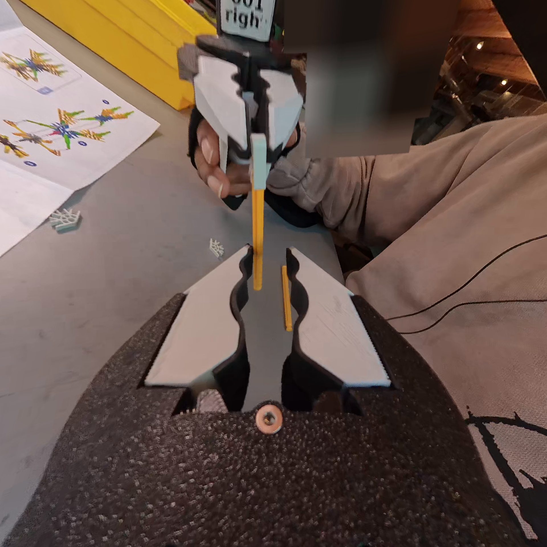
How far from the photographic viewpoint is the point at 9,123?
193 mm

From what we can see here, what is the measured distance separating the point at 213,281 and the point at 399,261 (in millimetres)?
258

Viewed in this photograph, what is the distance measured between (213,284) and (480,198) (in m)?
0.301

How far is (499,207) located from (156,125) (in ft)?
1.354

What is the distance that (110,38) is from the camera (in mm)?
325

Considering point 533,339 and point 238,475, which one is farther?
point 533,339

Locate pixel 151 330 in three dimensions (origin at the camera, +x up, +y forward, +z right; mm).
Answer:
(-19, 79, -42)

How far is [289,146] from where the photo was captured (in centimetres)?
21.4

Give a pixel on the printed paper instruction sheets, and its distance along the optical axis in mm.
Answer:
(73, 141), 219 mm

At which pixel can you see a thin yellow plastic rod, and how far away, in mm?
[257, 237], 134 mm

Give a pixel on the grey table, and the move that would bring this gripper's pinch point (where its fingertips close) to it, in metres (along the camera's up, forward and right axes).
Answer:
(103, 296), offset (-0.030, 0.003, -0.115)

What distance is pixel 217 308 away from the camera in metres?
0.088

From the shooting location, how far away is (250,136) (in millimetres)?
111

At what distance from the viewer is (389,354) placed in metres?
0.071

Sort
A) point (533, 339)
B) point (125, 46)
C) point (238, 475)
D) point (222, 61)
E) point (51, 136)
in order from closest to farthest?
point (238, 475) → point (222, 61) → point (533, 339) → point (51, 136) → point (125, 46)

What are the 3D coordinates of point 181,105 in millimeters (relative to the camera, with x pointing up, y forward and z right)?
(278, 380, -152)

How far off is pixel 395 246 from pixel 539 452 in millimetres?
219

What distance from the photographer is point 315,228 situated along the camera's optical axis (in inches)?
16.30

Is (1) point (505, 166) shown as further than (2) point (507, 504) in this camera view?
Yes

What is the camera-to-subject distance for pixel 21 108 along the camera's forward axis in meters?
0.208
